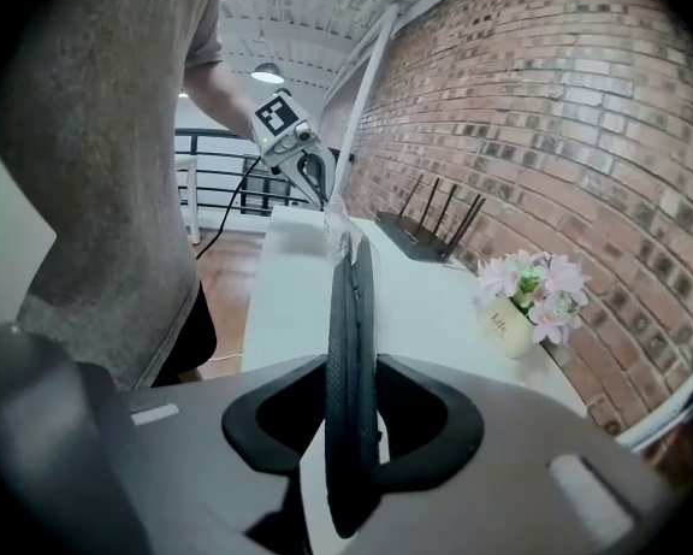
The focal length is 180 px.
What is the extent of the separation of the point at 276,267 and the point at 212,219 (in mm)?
1861

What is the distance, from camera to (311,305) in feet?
0.860

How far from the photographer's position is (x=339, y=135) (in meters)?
2.119

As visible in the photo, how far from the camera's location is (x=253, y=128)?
213 millimetres

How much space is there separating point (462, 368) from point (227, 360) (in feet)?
3.377

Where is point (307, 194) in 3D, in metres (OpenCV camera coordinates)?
(-0.067, -0.139, 0.286)

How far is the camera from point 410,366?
8.5 centimetres

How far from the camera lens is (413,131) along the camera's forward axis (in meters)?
0.790

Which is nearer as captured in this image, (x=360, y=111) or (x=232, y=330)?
(x=232, y=330)

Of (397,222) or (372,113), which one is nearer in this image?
(397,222)

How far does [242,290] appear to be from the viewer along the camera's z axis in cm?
120.3

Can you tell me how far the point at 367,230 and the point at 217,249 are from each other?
1.521 meters

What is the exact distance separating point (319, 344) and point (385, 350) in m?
0.087

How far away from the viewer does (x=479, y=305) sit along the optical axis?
378mm

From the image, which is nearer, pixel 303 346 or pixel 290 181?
pixel 303 346

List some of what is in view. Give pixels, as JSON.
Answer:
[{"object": "bag", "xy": [341, 238]}]

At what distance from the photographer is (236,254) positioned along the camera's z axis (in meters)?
1.479

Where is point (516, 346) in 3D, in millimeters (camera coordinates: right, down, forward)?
(303, 130, 243)
